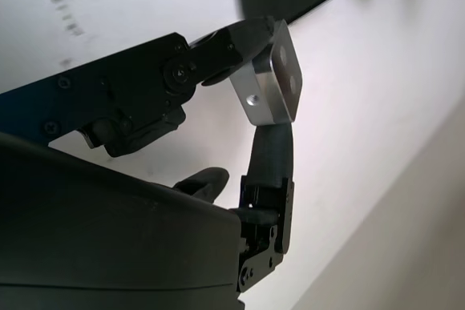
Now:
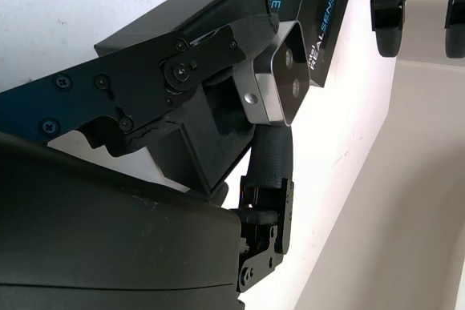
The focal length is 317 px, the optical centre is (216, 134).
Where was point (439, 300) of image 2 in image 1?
out of view
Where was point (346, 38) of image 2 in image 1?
out of view
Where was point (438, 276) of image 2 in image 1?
out of view
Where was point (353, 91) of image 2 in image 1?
[426, 48]
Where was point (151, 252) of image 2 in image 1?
on the gripper
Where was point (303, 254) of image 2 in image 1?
[343, 210]
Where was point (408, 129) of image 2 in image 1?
out of view
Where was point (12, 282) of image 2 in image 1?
on the gripper
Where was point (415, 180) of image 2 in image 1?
out of view
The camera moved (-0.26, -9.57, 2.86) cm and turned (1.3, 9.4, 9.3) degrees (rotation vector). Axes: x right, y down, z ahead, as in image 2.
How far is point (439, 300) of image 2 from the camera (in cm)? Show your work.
Same point in image 1: out of view, so can't triangulate
Estimated depth ≈ 68.0 cm
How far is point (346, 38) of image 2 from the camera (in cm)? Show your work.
Same point in image 1: out of view, so can't triangulate
Estimated depth ≈ 39.6 cm
